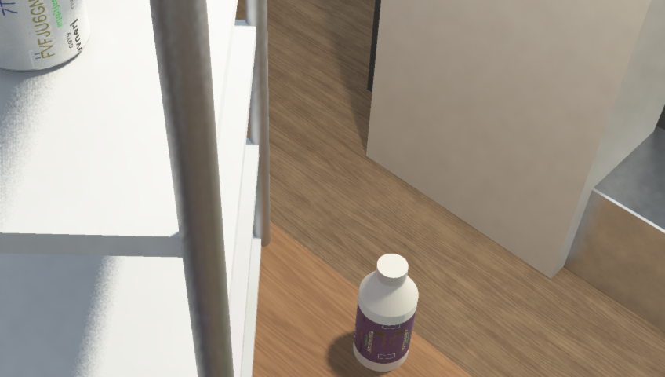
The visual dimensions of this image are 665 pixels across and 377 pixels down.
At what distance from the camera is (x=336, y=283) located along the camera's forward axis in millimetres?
965

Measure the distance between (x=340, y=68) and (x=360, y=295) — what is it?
6.184 feet

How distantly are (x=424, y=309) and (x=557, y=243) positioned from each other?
351 millimetres

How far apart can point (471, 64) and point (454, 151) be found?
270mm

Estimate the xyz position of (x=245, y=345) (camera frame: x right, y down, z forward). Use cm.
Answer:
(-9.0, 16.3, 88.3)

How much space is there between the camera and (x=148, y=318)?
545mm

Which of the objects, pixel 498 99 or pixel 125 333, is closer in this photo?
pixel 125 333

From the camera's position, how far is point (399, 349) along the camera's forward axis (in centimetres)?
86.4

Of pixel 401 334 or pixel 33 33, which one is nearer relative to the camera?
pixel 33 33

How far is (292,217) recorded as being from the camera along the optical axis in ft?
7.227

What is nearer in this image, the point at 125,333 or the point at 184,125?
the point at 184,125

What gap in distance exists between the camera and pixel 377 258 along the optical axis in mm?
2116

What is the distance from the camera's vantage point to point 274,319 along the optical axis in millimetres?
927

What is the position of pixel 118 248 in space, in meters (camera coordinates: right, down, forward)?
(-0.103, 0.029, 0.407)

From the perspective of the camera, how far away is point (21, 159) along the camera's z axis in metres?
0.433

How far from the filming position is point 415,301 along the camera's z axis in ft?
2.720

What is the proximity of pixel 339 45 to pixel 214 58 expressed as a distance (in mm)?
2279
